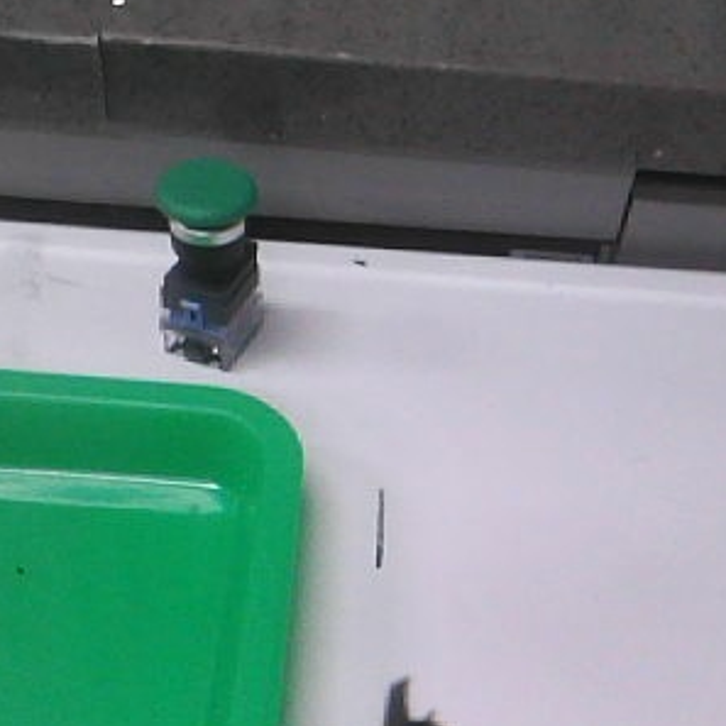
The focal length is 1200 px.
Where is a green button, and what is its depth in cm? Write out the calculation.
Pixel: (204, 194)
Endpoints: (157, 193), (255, 193)
Size in the image = 255 - 157 = 98 px
Physical size ~ 3.5 cm
Depth = focal length * physical size / size in the image = 1200 * 3.5 / 98 = 42.9 cm
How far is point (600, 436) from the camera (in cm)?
47.8
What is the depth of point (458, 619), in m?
0.414
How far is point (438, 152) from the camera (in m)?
0.502
